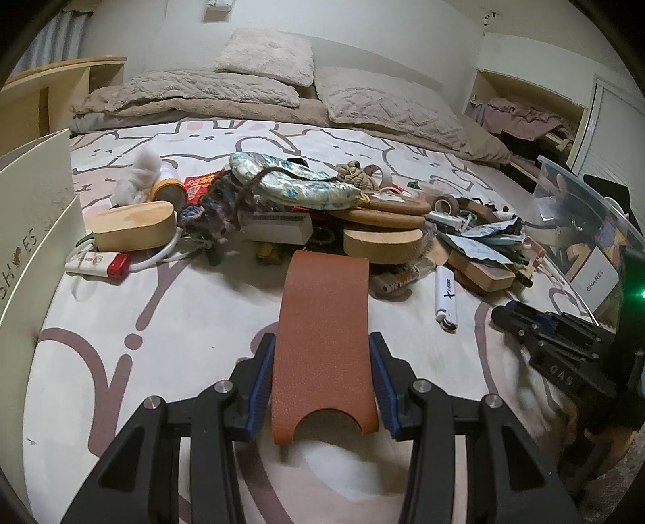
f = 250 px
the brown leather strap at (x=325, y=335) to the spot at (x=342, y=309) straight line:
1.6 cm
the spot at (x=204, y=396) z-depth:
7.1 cm
the brown leather strap at (x=325, y=335) z-depth:
11.2 cm
depth to the spot at (x=178, y=386):
11.1 cm
range to the spot at (x=429, y=239):
24.2 cm
closer: the spot at (x=214, y=213) or the spot at (x=342, y=309):
the spot at (x=342, y=309)
